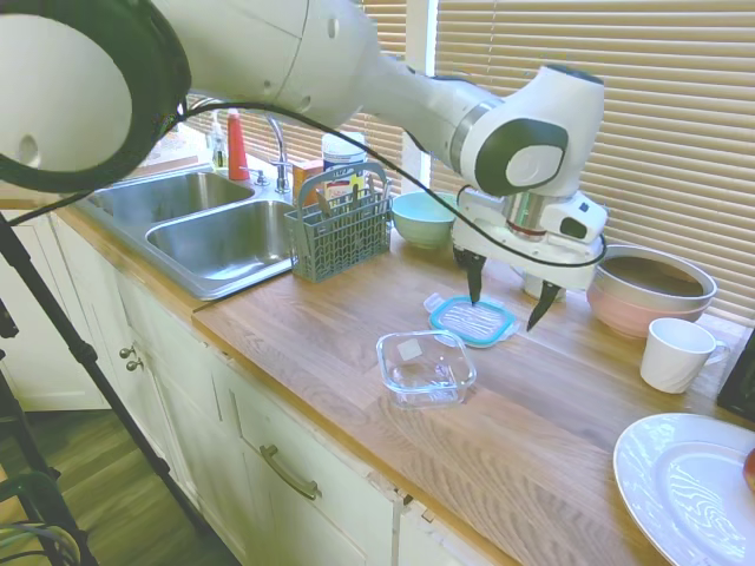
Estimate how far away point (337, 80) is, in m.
0.334
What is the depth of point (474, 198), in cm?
62.2
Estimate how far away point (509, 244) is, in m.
0.620
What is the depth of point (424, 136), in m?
0.539
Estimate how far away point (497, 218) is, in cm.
61.3
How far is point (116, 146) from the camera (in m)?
0.240
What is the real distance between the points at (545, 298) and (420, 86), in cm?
32.2
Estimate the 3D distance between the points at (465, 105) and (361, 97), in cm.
17.0
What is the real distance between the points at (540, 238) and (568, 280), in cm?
6.3
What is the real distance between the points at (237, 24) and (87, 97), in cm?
11.3
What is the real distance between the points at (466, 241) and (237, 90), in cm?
40.5
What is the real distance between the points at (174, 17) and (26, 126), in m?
0.112
